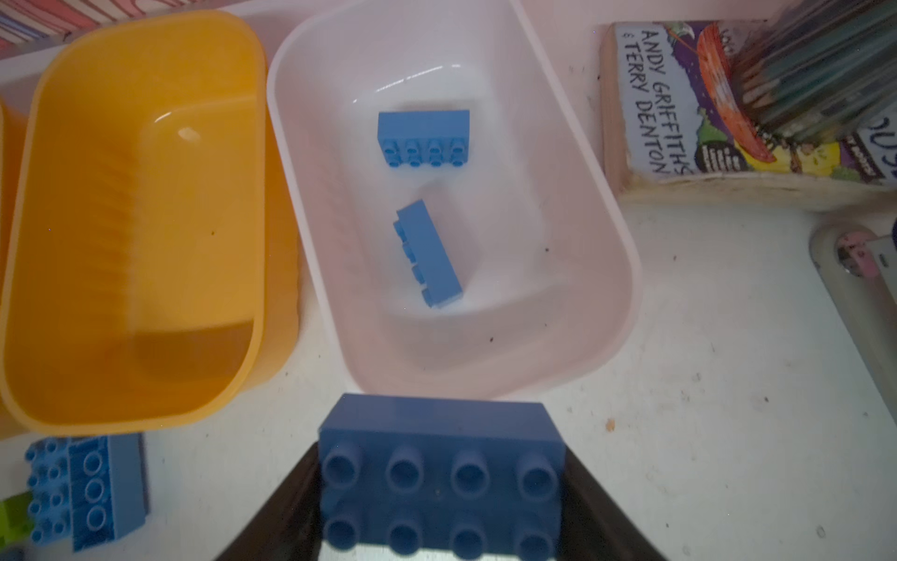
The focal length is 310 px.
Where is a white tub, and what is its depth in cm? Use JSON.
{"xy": [437, 349], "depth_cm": 21.8}
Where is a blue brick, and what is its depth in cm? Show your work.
Pixel: (439, 427)
Opposite edges: (321, 472), (560, 484)
Size in pixels = sqrt((560 - 321)^2 + (484 - 472)^2) = 239 px
Actual size ≈ 5.6 cm
Distance from the camera = focal length * actual size / size in pixels = 310 * 5.6 / 239 = 7.3 cm
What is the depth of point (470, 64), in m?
0.245
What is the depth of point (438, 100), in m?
0.249
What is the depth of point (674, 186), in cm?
19.4
